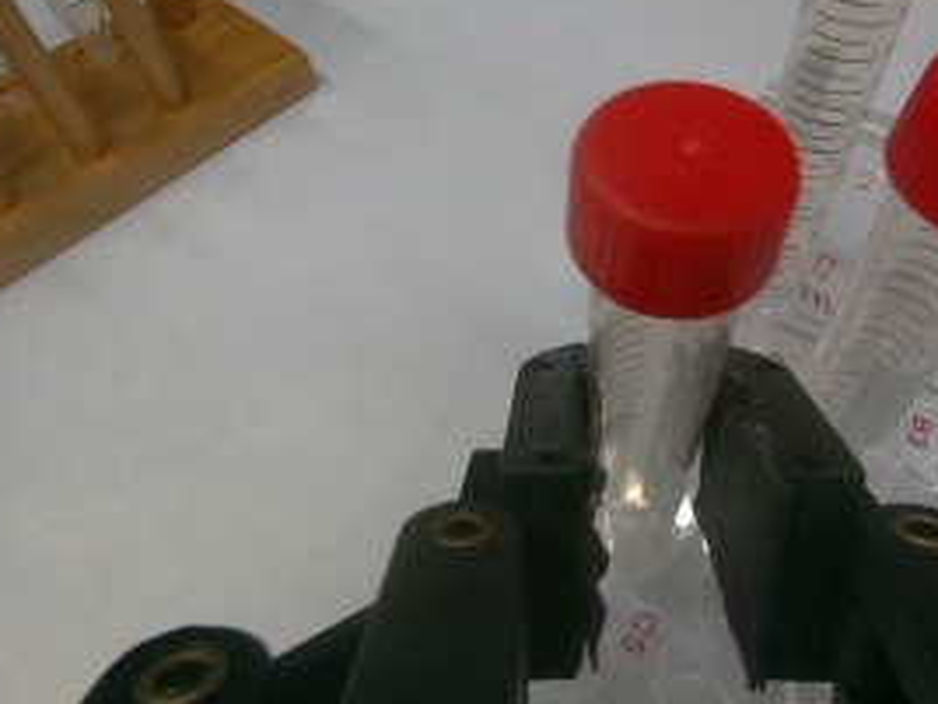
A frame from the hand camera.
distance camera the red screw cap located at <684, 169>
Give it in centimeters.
Approximately 5.2 centimeters.
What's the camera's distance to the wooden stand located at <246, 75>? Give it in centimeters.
Approximately 24.8 centimeters.
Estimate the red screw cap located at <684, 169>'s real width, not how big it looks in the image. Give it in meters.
Approximately 0.016 meters.
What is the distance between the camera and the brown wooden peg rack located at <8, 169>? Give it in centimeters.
Approximately 22.4 centimeters.
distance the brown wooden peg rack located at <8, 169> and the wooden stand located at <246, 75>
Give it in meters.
Approximately 0.075 meters.
